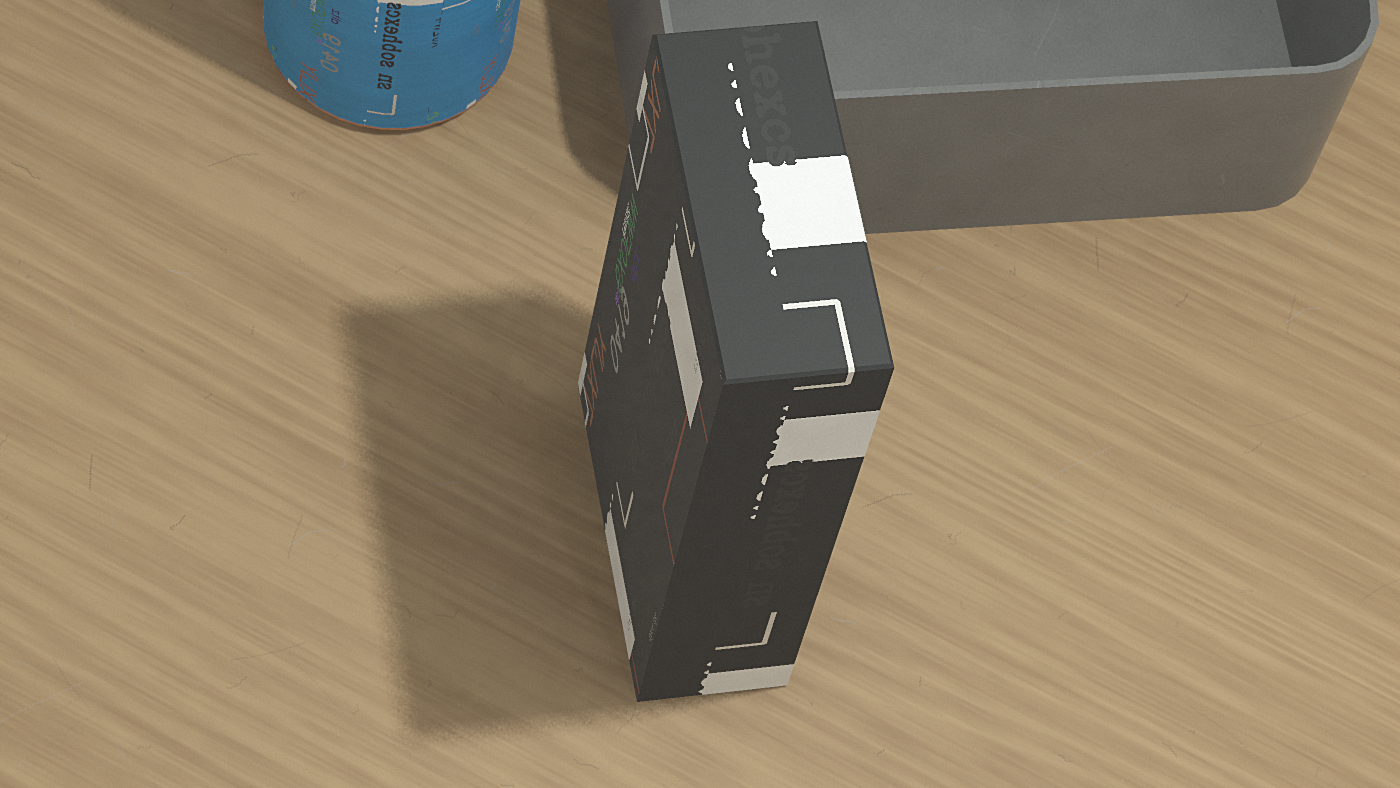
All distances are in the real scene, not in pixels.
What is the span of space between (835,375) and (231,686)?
205mm

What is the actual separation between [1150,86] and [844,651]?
161 millimetres

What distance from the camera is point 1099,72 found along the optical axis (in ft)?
4.018

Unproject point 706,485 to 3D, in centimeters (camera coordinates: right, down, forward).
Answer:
(0.1, 2.0, 102.2)

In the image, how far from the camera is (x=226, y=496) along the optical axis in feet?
3.727

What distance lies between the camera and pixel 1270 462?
1.178 meters

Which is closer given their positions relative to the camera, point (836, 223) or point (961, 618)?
point (836, 223)

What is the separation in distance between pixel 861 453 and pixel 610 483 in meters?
0.123

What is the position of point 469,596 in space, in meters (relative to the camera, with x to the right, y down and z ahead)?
(-0.057, 0.050, 1.131)

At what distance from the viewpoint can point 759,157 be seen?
1007 millimetres

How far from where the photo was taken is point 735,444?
1006mm

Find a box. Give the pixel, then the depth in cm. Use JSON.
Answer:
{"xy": [730, 358], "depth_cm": 98.2}

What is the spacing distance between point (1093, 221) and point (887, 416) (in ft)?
0.274

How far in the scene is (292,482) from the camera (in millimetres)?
1140

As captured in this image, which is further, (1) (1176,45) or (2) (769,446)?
(1) (1176,45)

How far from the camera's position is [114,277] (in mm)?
1161

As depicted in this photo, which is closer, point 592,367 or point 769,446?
point 769,446

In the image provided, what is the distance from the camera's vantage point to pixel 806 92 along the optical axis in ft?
3.335
